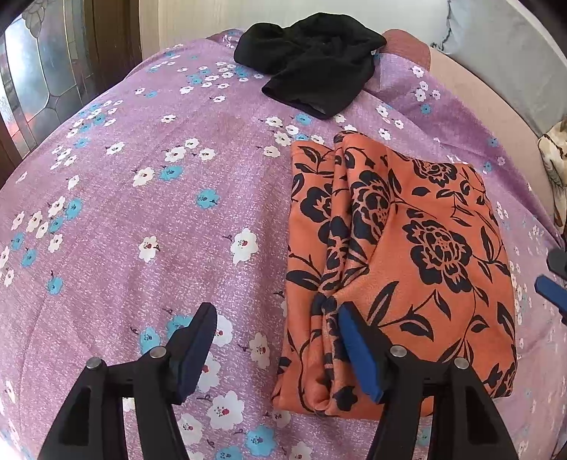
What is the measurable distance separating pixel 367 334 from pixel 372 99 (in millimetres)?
412

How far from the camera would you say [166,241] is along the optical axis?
161 millimetres

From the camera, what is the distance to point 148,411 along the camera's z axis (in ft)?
0.133

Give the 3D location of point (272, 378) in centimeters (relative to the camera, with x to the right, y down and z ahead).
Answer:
(-0.6, 9.0, 11.9)

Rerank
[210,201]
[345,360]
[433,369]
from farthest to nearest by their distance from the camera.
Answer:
[210,201], [345,360], [433,369]

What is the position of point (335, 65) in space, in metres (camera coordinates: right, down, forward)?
(0.091, -0.283, 0.318)

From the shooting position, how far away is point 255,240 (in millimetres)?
170

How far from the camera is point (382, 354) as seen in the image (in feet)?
0.228

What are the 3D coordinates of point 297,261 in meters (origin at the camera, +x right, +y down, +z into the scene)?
(0.008, 0.019, 0.143)

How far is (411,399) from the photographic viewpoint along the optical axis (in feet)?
0.151

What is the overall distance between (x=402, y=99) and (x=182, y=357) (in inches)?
19.98

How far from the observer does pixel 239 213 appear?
7.26 inches

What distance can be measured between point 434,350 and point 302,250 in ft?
0.342

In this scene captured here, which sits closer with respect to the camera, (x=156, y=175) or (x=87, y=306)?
(x=87, y=306)

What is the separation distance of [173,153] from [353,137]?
0.598 ft

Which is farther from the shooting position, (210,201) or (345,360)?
(210,201)

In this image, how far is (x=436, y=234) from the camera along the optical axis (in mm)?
153

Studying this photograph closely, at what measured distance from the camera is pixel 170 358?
65mm

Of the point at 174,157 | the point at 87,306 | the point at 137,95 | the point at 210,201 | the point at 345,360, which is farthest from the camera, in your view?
the point at 137,95

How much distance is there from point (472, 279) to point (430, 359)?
8.4 centimetres

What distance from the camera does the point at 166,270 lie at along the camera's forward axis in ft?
0.484

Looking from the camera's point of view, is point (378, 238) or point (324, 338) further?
point (378, 238)

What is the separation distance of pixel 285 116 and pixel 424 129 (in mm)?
311
